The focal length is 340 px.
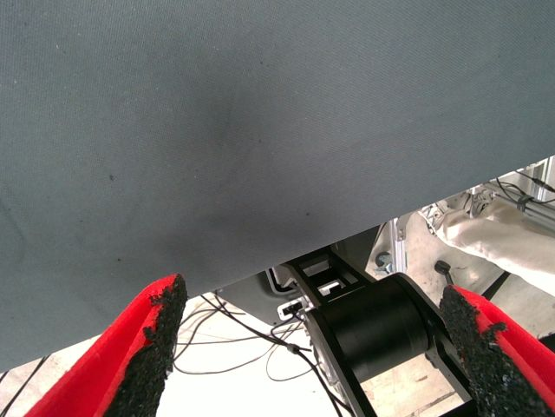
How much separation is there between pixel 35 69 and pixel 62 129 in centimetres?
2.5

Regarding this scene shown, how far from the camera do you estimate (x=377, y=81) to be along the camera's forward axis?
0.18 metres

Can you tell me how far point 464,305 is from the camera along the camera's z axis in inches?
3.33

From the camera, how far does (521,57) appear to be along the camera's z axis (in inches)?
7.93

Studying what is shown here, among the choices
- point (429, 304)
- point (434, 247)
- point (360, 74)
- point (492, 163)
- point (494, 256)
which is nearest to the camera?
point (360, 74)

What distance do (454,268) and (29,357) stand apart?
5.656 ft

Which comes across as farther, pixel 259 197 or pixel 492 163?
pixel 492 163

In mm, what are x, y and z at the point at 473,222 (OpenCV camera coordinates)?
(736, 42, 1293)

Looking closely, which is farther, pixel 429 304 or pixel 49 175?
pixel 429 304

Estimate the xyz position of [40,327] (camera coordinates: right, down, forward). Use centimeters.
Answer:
(-13.4, 6.4, 18.3)

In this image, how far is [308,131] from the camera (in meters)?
0.18

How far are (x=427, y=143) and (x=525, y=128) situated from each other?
0.08m

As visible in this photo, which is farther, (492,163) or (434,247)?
(434,247)

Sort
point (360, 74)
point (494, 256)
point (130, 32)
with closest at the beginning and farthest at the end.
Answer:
point (130, 32) < point (360, 74) < point (494, 256)

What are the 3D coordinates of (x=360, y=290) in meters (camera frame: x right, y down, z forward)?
(0.119, 0.121, 0.520)

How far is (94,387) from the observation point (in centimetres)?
6.1

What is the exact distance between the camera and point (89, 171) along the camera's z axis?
0.521 ft

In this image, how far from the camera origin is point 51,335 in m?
0.19

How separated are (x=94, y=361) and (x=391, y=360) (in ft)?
1.60

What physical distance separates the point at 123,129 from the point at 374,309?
42.3 centimetres

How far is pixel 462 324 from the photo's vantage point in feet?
0.28

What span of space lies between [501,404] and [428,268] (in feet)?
5.32

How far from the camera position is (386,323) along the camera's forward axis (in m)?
0.47
